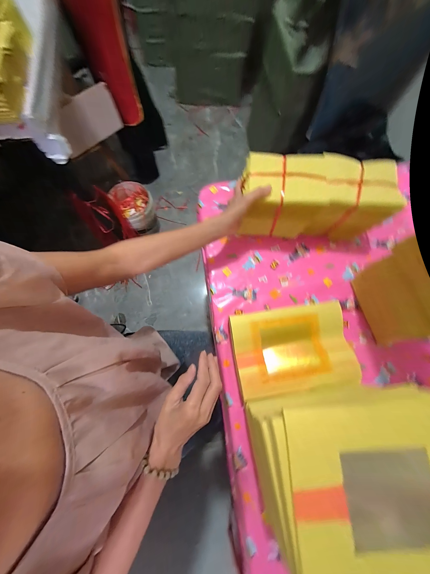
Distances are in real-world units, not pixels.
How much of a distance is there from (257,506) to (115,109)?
141.2 centimetres

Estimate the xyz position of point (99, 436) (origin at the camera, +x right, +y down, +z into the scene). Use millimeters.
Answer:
(-119, 155, 197)

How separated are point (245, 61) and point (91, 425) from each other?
215.7 cm

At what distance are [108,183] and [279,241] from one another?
1291 millimetres

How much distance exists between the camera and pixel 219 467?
2.573 ft

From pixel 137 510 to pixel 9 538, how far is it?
20.2 cm

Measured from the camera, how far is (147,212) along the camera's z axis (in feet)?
3.643

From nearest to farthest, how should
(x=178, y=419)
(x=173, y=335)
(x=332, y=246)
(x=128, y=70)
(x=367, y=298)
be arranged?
(x=178, y=419) < (x=367, y=298) < (x=332, y=246) < (x=173, y=335) < (x=128, y=70)

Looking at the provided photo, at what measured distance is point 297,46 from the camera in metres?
0.844

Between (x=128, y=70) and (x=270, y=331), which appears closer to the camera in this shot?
(x=270, y=331)

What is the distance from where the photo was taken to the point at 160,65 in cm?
160.8

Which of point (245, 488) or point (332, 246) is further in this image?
point (332, 246)

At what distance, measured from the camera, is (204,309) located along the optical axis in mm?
1230

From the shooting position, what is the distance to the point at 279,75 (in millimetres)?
839

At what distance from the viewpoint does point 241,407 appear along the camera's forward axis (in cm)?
41.6

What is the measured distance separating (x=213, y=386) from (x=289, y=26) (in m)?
1.579

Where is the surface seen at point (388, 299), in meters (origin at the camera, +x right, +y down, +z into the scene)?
(0.346, 0.025, 0.379)

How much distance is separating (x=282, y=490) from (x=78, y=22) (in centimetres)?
162.7

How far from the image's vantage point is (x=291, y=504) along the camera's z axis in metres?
0.208

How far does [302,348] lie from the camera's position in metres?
0.379

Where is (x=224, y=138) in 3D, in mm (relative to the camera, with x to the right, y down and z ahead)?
(77, -1189, 1528)

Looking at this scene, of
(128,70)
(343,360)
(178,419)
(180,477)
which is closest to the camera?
(178,419)

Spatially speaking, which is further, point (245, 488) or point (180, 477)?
point (180, 477)
